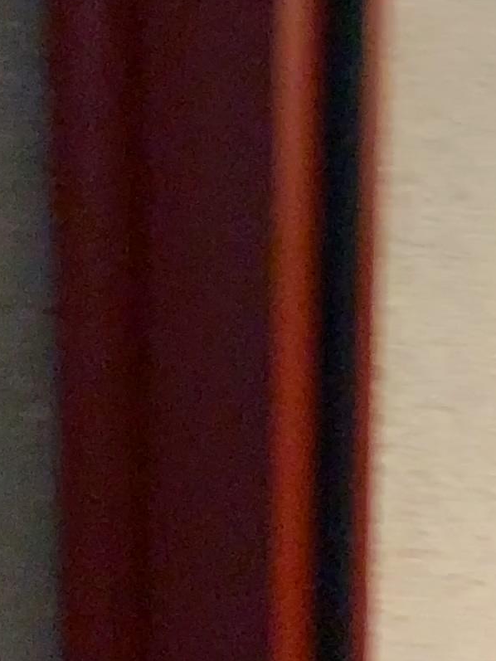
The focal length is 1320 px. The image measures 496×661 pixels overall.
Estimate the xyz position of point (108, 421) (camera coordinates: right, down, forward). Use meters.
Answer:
(-0.06, 0.04, 0.52)

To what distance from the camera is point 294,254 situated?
51 cm

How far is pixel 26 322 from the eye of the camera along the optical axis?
0.49 m

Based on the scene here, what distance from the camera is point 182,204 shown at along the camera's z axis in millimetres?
487

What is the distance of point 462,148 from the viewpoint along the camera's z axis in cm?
66

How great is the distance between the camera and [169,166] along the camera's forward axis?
19.1 inches

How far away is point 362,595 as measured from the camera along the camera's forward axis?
0.54m

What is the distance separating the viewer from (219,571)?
53 centimetres

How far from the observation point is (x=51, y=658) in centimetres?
54

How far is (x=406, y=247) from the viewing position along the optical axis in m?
0.61

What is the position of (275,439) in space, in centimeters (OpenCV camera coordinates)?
(1, 4, 52)
